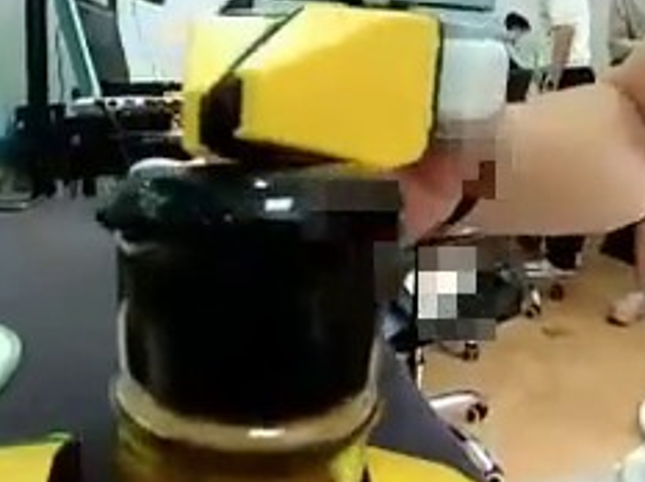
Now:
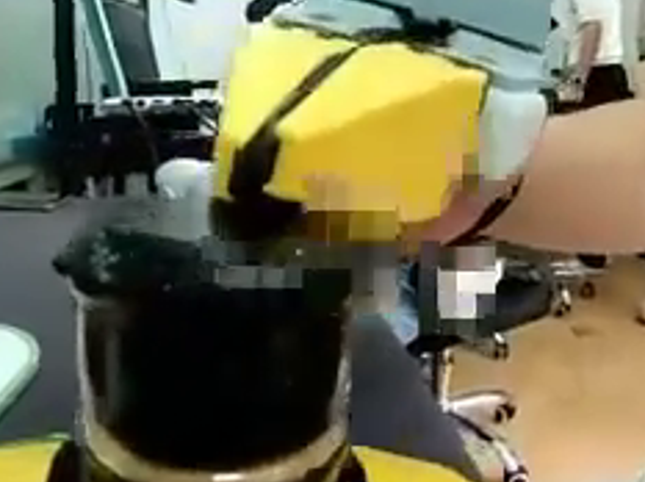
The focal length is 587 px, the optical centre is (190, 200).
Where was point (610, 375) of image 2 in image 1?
[584, 373]
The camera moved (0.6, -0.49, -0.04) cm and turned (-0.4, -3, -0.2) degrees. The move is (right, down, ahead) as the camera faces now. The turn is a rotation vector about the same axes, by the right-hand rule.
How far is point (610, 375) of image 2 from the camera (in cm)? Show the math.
Same point in image 1: (584, 373)
Lens distortion: too large to triangulate
Depth ≈ 163.3 cm
